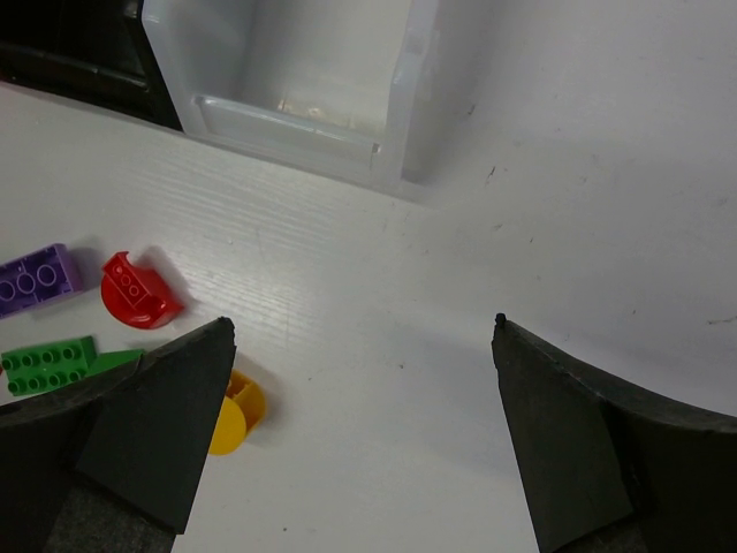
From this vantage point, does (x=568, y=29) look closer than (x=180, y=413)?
No

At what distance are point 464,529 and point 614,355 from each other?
0.141 meters

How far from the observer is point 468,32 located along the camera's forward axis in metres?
0.243

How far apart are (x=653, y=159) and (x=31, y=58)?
1.091 feet

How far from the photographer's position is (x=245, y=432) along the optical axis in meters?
0.260

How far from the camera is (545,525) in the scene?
10.3 centimetres

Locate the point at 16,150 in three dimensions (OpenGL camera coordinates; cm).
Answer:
(-23.5, 8.1, -29.1)

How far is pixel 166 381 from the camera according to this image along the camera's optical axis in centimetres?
10.3

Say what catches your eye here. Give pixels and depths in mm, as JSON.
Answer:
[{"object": "green plate", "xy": [47, 363], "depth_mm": 298}, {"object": "white bin", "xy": [397, 103], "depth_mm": 189}]

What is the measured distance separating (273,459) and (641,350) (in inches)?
9.17

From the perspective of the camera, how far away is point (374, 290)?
0.882 feet

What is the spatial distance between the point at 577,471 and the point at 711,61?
244 mm

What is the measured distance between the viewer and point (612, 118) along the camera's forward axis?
23.9 centimetres

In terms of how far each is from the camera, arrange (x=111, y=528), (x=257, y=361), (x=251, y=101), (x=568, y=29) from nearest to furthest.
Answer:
1. (x=111, y=528)
2. (x=568, y=29)
3. (x=251, y=101)
4. (x=257, y=361)

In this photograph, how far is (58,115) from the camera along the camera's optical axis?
28.4cm

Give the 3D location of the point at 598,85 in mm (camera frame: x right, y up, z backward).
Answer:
(117, 100, -238)

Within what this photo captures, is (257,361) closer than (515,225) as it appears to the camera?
No

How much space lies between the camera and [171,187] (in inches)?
10.98
